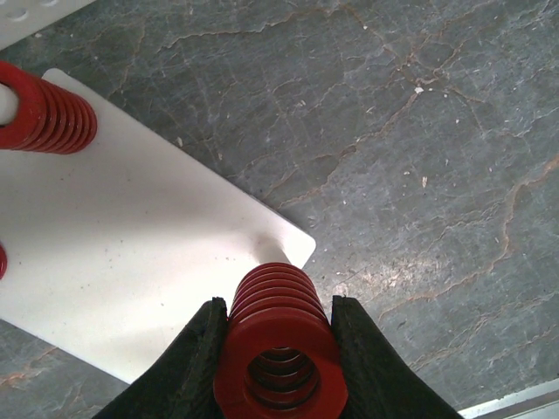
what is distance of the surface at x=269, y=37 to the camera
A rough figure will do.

about 0.19 metres

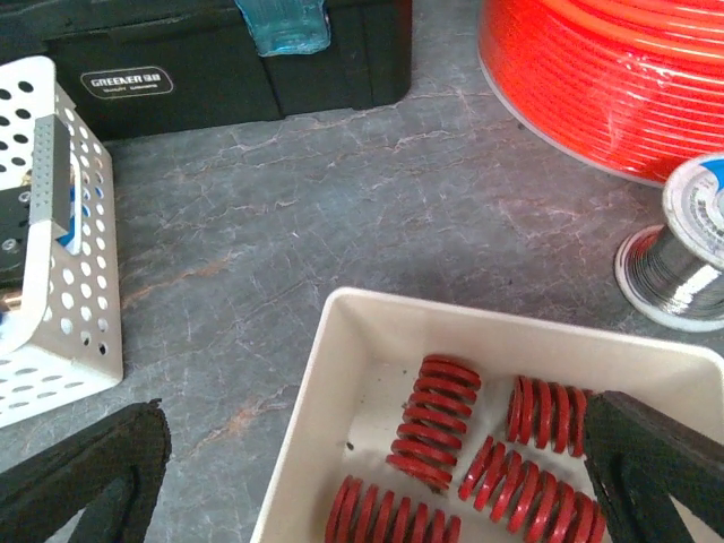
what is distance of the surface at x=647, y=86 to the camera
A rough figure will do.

about 0.22 metres

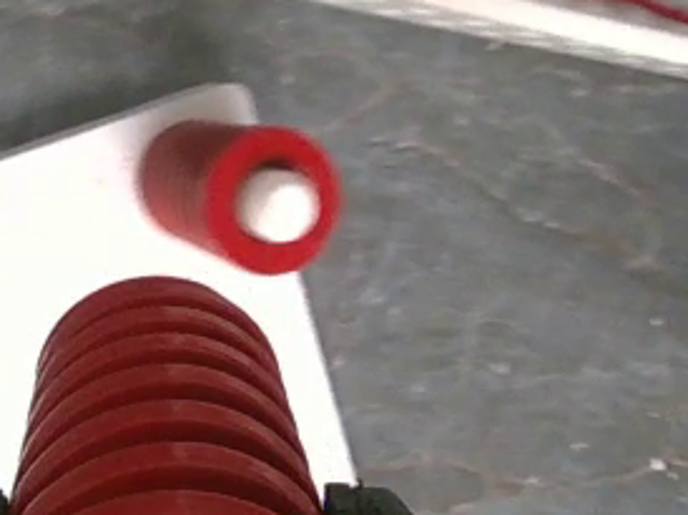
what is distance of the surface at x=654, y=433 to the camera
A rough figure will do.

about 0.34 metres

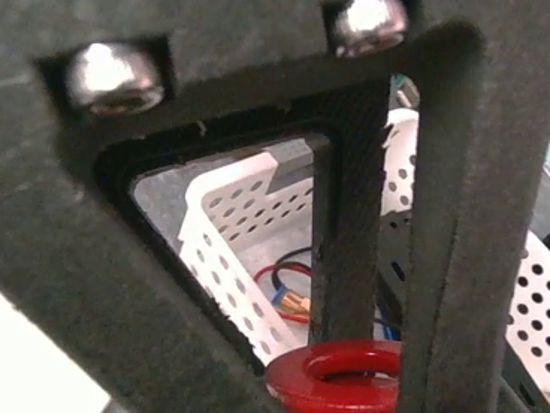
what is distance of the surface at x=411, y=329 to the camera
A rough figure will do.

about 0.06 metres

